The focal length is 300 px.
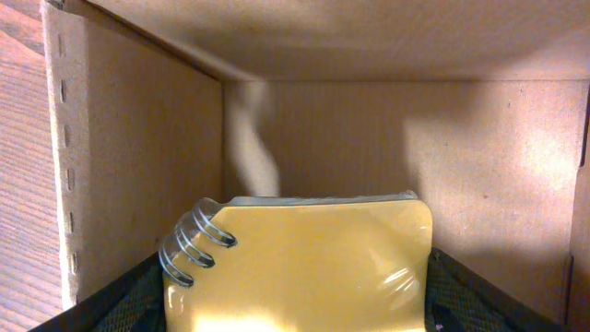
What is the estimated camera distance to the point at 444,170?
6.07 inches

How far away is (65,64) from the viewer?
0.225 feet

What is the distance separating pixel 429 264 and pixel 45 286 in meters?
0.226

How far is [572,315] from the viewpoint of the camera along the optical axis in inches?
6.08

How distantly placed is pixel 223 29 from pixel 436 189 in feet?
0.420

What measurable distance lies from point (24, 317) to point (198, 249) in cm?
19.9

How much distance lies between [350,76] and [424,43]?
4.9 cm

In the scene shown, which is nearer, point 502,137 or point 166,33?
point 166,33

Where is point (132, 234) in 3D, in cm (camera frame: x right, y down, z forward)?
(-5.2, 2.3, 9.7)

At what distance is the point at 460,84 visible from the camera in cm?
15.0

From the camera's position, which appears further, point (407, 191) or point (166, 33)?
point (407, 191)

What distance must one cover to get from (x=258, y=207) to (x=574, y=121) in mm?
164

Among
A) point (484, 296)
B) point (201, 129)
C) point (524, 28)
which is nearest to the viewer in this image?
point (484, 296)

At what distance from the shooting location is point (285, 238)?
8.2 centimetres

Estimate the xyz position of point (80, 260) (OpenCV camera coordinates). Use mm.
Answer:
(-57, 26, 80)

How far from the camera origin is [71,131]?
0.240 ft

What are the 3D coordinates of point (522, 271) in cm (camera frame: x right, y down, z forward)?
(12.0, 5.6, 15.5)

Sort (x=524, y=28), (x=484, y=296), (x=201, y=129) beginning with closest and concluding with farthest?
(x=484, y=296)
(x=524, y=28)
(x=201, y=129)

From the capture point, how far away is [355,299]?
0.082 metres

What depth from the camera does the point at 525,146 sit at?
0.488 ft

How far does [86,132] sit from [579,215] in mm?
213

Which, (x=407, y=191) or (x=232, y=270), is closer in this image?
(x=232, y=270)

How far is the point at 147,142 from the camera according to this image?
0.102 m
